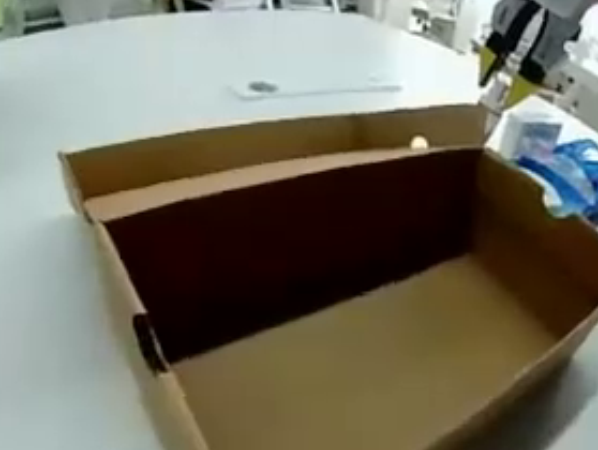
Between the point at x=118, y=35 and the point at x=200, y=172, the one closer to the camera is the point at x=200, y=172.
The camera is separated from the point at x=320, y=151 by 43.8 centimeters.
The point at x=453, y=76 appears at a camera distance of 85.4 centimeters.
